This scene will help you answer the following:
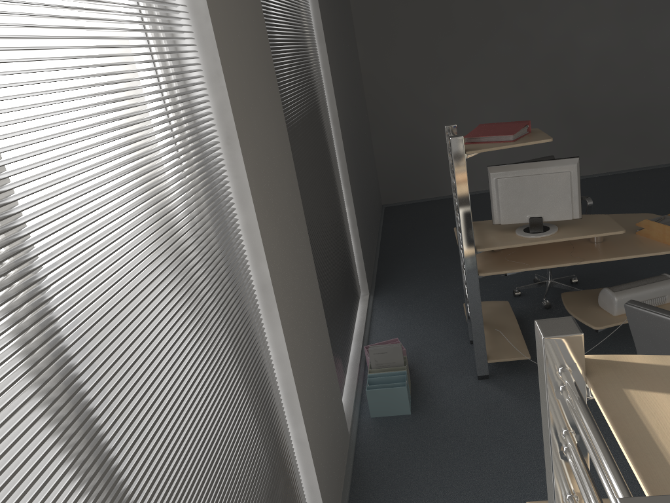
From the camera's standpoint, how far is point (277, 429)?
88.0 inches

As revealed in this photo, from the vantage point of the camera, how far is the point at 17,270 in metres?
0.98

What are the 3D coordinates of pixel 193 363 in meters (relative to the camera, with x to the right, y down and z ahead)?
(-0.38, 0.30, 1.57)

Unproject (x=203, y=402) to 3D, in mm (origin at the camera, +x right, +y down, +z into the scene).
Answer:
(-362, 416, 1600)

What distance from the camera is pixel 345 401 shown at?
3675 mm

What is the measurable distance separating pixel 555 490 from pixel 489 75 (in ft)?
22.8

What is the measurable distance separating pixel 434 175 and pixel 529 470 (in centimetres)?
544

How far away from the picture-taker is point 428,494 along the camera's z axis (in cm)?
288

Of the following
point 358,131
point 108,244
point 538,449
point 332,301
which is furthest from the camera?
point 358,131

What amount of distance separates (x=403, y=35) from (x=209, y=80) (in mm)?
5938

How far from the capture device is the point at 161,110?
73.4 inches

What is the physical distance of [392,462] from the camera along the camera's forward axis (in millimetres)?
3140

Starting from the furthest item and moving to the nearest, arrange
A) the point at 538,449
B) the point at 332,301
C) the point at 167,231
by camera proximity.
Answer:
the point at 332,301 → the point at 538,449 → the point at 167,231

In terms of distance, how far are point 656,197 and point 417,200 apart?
2905mm

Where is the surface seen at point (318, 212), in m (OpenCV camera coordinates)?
(-0.10, -0.25, 3.69)

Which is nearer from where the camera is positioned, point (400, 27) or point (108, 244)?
point (108, 244)

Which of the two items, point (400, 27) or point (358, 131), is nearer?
point (358, 131)

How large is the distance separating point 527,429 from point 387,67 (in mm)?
5463

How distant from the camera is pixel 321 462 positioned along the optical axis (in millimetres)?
2597

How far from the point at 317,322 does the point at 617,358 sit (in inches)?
74.4

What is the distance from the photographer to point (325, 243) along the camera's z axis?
378cm

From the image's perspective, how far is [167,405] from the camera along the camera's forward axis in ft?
4.56
